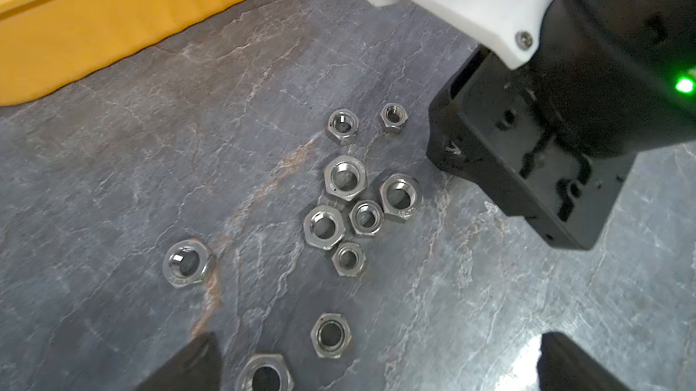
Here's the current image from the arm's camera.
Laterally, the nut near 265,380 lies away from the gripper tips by 5.3 centimeters left.
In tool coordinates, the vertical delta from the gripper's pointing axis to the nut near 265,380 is 7.0 centimeters down.
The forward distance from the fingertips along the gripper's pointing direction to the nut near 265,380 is 3.5 centimeters.
